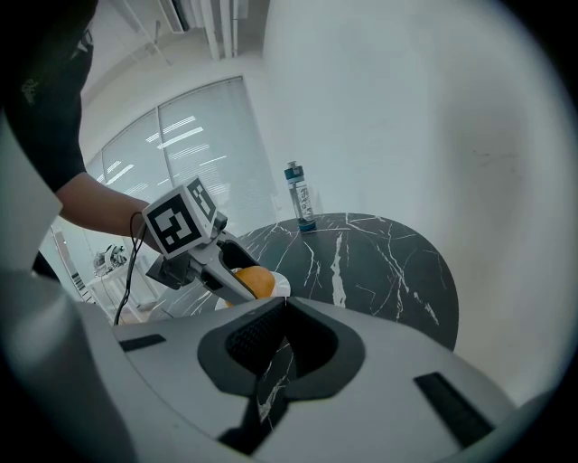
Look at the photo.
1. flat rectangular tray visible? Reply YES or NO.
NO
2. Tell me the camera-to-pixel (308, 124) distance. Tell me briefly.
The range from the camera to pixel (308, 124) is 79.5 centimetres.
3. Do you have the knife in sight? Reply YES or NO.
NO
